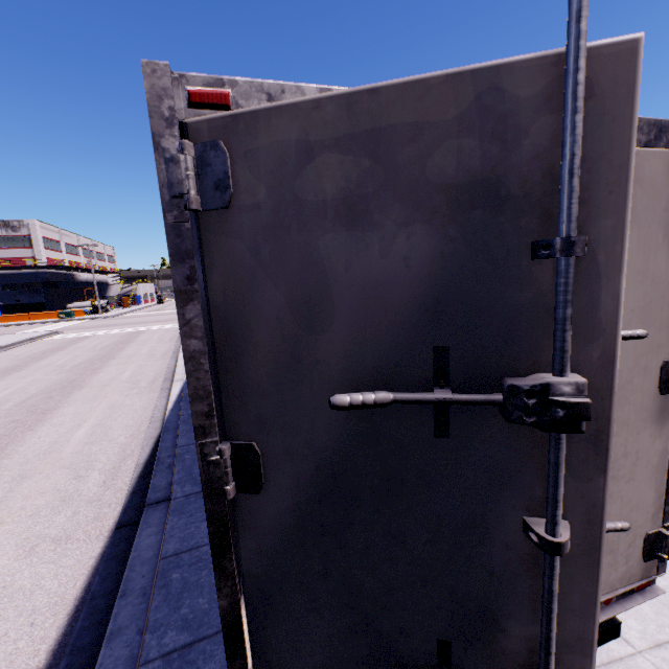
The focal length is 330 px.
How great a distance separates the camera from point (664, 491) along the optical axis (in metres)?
2.08

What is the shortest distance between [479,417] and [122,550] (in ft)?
16.8

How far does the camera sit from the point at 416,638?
1.24 metres

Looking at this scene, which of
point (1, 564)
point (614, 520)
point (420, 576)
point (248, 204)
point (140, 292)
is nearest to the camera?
point (248, 204)

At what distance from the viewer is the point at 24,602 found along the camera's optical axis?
3.69 m

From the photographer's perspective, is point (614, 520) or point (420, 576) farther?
point (614, 520)

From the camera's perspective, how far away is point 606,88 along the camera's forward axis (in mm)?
845

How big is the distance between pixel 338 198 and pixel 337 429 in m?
0.76

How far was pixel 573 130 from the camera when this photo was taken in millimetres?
809

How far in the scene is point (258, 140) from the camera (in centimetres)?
105

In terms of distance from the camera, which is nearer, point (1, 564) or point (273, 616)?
point (273, 616)

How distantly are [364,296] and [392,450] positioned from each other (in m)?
0.53

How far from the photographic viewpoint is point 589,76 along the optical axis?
2.78ft

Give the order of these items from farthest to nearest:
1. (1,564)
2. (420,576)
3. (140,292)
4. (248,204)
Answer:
(140,292), (1,564), (420,576), (248,204)

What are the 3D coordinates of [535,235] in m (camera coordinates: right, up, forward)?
(0.56, 0.28, 0.93)

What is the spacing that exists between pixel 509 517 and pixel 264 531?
89cm

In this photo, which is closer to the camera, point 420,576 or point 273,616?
point 420,576

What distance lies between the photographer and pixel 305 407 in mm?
1175

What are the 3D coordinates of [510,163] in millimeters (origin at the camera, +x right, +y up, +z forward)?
(483, 469, 917)

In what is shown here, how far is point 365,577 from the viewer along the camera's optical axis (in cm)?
125

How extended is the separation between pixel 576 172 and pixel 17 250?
2817 inches

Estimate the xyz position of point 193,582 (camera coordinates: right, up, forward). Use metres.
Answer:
(-1.47, -2.59, 3.49)

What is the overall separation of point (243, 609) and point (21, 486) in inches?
251
